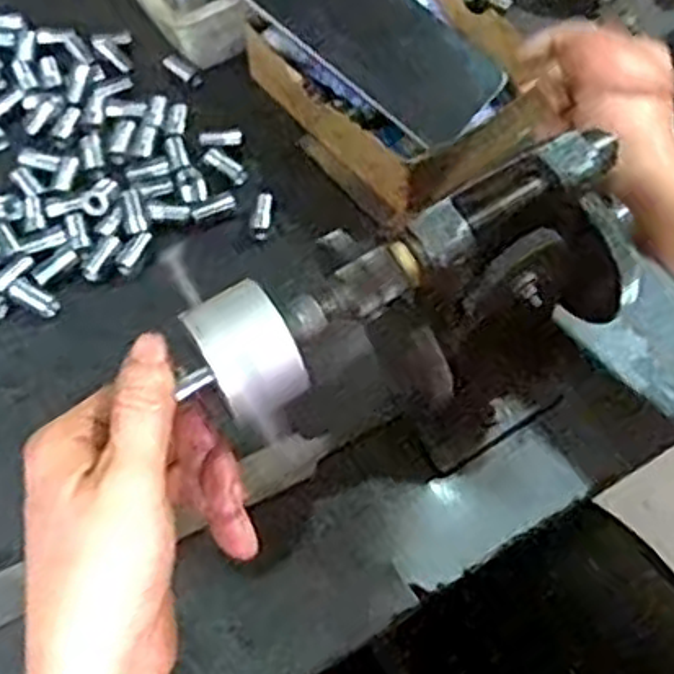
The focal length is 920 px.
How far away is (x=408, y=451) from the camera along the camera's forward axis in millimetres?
495

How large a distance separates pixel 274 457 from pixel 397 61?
26.0cm

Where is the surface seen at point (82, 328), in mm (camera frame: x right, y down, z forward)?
(-144, -5, 526)

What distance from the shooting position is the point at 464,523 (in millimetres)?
485

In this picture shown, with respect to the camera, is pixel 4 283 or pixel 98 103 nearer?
pixel 4 283

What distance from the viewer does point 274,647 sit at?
0.462 meters

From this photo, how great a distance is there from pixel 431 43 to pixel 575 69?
13.7cm

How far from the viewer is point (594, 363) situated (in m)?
0.526

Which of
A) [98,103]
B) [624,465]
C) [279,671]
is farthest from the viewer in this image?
[98,103]

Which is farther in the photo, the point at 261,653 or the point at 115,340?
the point at 115,340

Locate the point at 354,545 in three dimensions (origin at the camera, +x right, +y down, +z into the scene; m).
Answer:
(0.009, 0.104, 0.476)

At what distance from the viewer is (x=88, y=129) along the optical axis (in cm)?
58.5

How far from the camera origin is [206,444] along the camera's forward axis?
1.131 feet

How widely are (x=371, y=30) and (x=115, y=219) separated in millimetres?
198

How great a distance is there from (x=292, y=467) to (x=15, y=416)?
153 mm

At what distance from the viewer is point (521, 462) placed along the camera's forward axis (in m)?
0.502

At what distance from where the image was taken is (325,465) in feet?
1.605

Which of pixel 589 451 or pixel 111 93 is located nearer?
pixel 589 451

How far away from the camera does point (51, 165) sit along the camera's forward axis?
0.573 meters

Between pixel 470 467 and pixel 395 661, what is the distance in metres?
0.210

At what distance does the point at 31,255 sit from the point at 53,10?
0.837 feet

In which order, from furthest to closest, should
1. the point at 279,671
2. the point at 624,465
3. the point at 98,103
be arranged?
1. the point at 98,103
2. the point at 624,465
3. the point at 279,671

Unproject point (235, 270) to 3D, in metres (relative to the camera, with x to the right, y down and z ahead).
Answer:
(-0.059, -0.040, 0.539)
